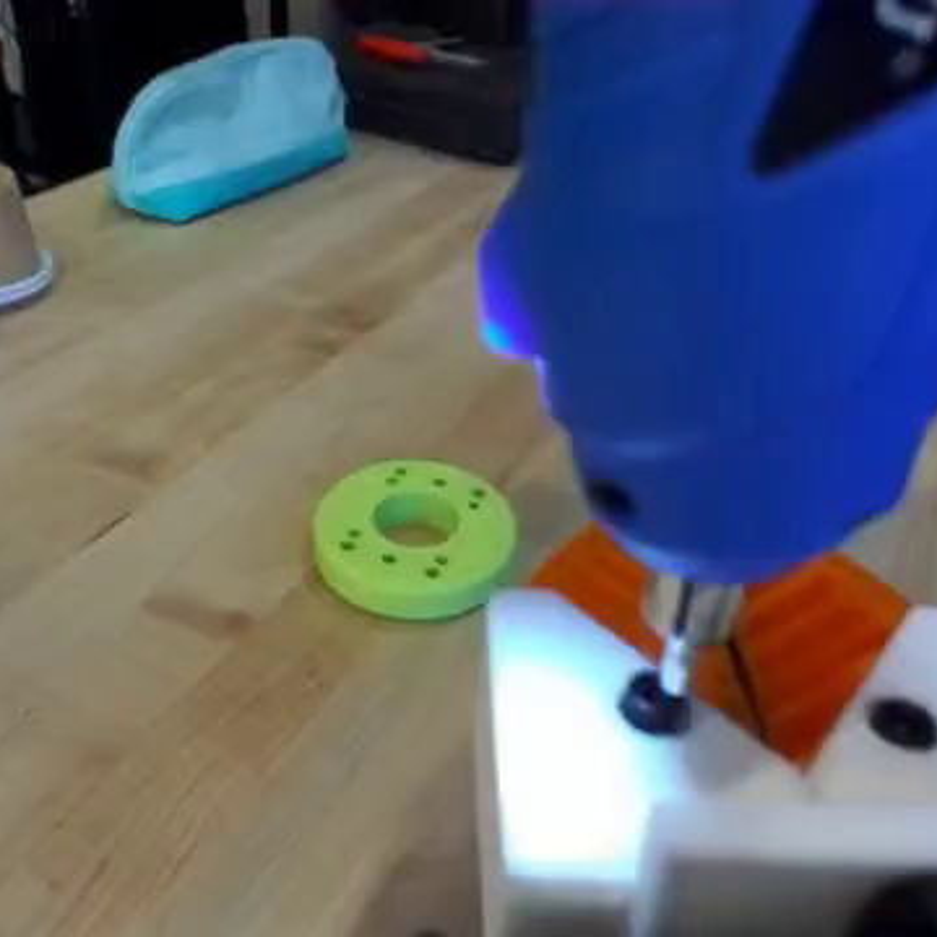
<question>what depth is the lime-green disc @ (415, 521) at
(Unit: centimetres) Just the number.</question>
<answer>43</answer>
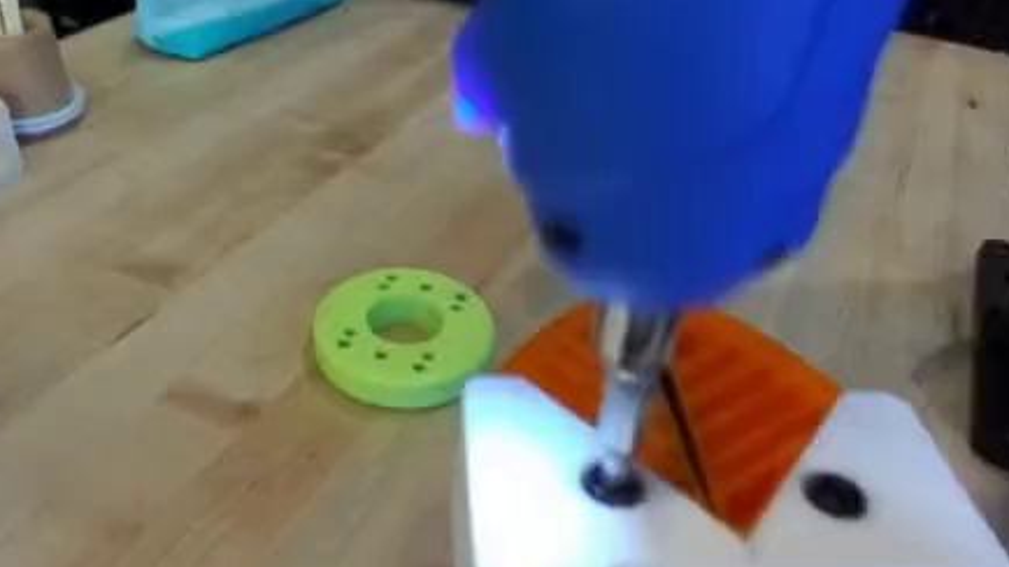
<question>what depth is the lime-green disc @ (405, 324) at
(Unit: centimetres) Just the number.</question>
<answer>43</answer>
